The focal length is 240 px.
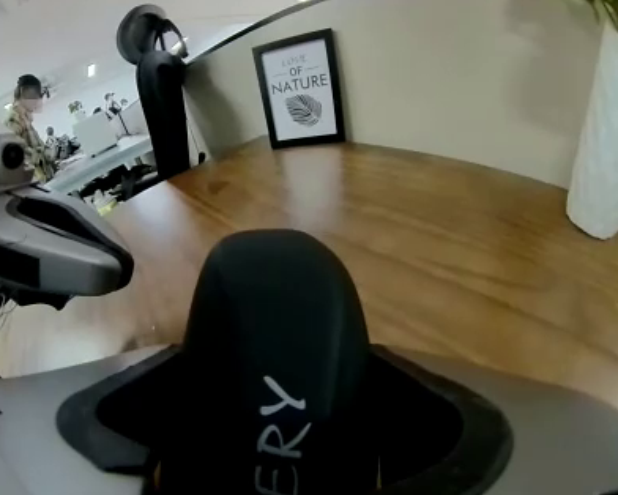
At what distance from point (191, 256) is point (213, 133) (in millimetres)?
691

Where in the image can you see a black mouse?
[275, 320]

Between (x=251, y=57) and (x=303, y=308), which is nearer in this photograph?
(x=303, y=308)

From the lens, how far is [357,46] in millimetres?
308

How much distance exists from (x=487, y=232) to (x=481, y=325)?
0.321 feet

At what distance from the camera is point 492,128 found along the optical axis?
0.26 meters

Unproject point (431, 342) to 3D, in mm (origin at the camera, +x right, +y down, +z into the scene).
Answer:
(73, 57, 132)

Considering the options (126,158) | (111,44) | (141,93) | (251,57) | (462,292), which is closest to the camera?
(462,292)

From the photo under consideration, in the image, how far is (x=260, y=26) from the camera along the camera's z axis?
0.38 metres

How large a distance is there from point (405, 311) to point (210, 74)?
79.8 cm

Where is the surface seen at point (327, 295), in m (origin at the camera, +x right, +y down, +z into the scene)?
(0.007, 0.018, 0.089)

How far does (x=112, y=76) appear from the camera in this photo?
2730mm

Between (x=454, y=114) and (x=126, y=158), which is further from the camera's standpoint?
(x=126, y=158)

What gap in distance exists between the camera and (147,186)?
2.879 ft

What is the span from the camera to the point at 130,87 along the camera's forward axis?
3008mm

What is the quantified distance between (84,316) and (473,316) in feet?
1.09

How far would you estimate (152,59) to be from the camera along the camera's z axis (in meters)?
0.34

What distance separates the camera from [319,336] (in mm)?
83
